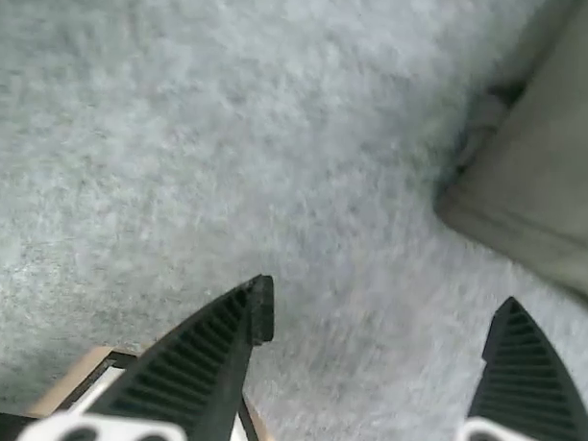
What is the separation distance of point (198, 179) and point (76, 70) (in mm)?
71

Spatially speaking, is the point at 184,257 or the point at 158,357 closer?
the point at 158,357

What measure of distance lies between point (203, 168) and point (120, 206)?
45 millimetres

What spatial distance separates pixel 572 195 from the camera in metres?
0.195

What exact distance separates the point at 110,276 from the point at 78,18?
12.1cm

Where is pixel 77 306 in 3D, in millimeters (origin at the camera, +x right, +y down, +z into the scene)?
(-112, 45, 228)

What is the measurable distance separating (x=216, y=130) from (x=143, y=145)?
35 mm

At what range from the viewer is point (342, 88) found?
20.5cm

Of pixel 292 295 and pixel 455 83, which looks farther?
pixel 292 295

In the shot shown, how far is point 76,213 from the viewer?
0.215 metres

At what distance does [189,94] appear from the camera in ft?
0.662

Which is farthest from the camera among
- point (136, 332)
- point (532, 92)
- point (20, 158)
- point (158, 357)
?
point (136, 332)

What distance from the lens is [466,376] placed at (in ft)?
0.829

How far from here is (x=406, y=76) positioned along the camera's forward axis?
0.204 m

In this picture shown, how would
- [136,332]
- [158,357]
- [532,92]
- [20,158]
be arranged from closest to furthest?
[158,357] → [532,92] → [20,158] → [136,332]

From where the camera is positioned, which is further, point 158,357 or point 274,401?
point 274,401

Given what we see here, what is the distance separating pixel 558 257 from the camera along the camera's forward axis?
0.673ft

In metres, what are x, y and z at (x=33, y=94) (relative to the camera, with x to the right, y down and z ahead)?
(-0.118, -0.057, 0.199)

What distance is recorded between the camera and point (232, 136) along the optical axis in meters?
0.208

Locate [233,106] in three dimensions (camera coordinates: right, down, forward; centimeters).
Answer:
(-2.8, -5.4, 20.4)

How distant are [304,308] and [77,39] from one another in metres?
0.168

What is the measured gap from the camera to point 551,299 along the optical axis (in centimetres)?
24.2

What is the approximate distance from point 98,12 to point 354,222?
5.95 inches
